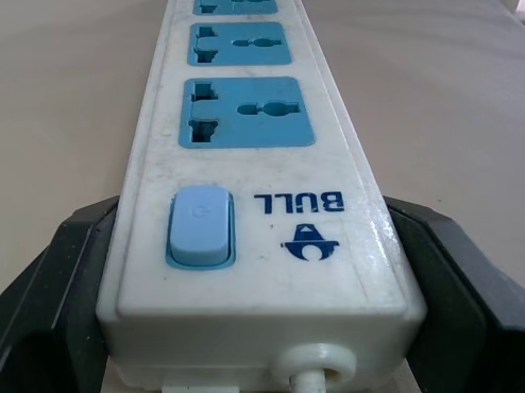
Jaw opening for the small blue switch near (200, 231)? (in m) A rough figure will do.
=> About 0.01 m.
